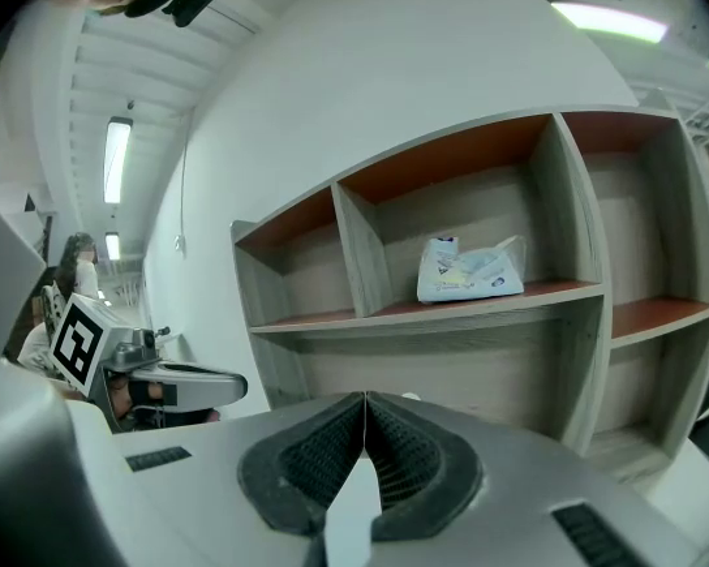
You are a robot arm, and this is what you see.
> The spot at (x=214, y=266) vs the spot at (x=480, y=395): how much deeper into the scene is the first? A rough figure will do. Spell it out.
fifty-one centimetres
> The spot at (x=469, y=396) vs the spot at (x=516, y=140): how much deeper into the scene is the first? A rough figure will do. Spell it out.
thirteen centimetres
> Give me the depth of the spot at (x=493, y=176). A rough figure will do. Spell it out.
twenty-seven centimetres
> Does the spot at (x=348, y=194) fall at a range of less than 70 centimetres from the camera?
yes
